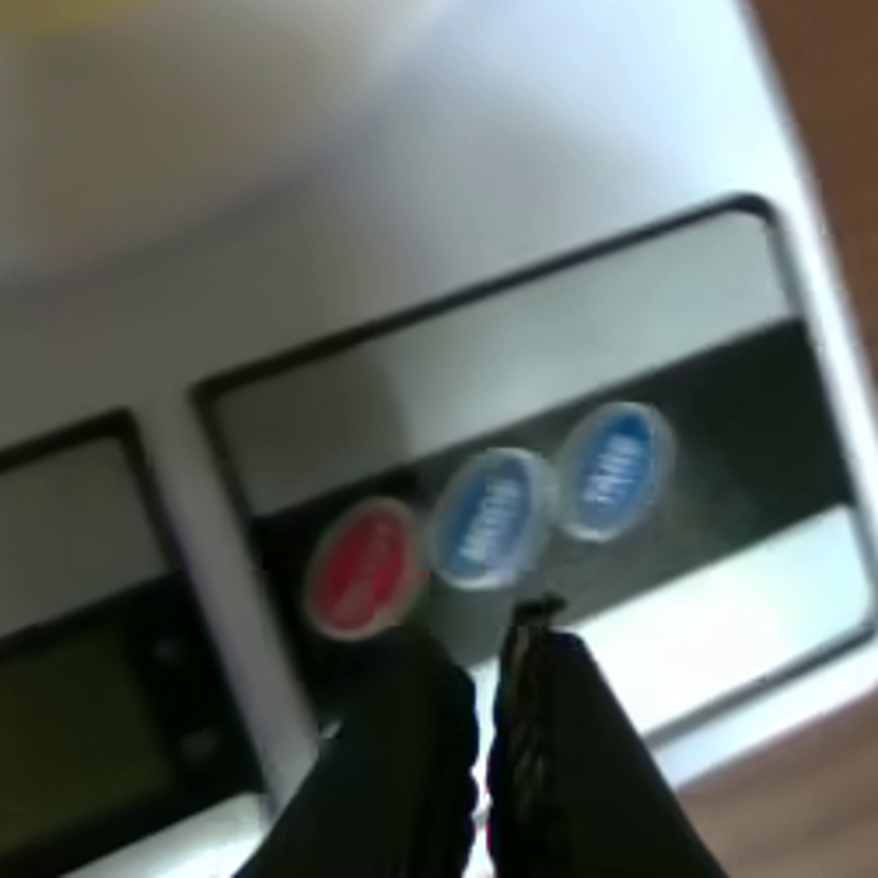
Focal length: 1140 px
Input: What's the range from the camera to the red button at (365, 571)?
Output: 4.7 inches, roughly.
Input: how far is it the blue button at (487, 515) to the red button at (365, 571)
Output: Best guess: 0.6 inches.
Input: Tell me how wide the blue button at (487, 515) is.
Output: About 0.5 inches, judging by the image.
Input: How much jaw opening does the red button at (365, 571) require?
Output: Somewhere near 0.5 inches.
